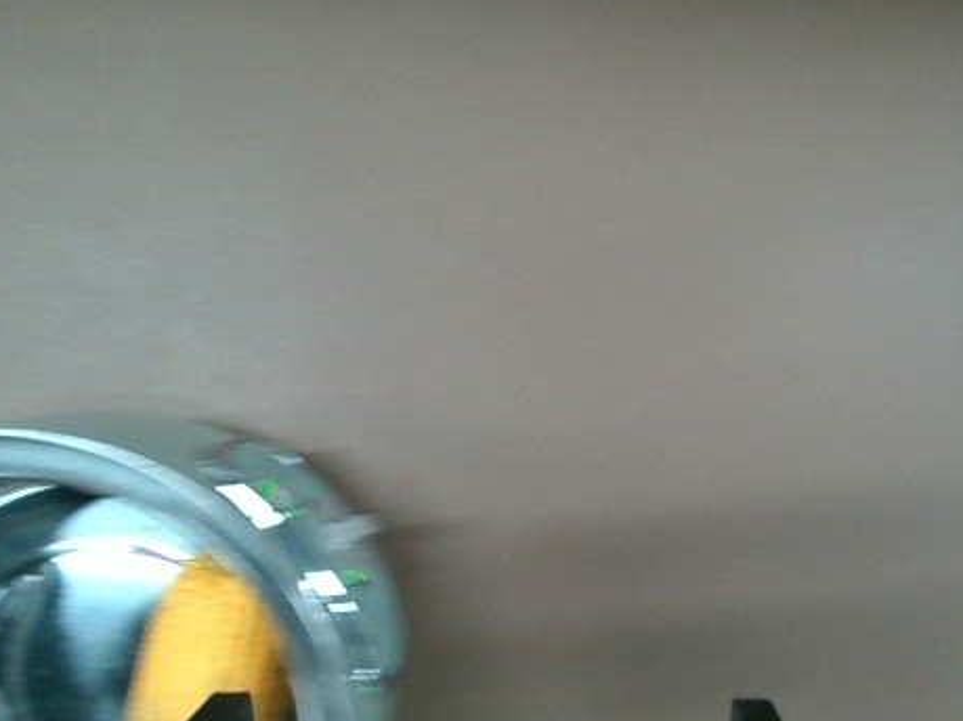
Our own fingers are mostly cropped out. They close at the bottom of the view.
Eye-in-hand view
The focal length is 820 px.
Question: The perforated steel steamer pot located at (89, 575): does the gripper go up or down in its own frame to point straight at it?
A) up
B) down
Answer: B) down

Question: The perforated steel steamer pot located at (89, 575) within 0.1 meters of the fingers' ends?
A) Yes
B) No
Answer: B) No

